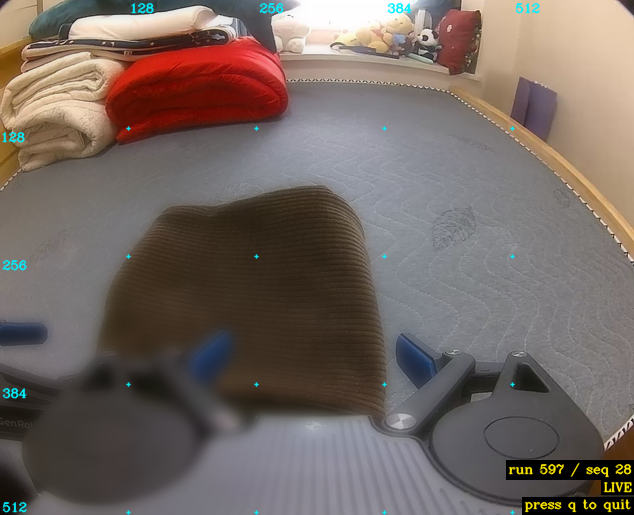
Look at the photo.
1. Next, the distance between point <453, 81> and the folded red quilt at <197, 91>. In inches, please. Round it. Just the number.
48
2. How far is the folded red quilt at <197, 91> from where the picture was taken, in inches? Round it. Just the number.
27
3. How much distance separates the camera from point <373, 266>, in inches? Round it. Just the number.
16
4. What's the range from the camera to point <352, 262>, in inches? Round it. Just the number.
11
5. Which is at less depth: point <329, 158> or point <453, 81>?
point <329, 158>
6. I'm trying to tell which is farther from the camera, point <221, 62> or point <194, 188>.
point <221, 62>
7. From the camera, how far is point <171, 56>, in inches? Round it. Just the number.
25
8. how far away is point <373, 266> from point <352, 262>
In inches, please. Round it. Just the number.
6
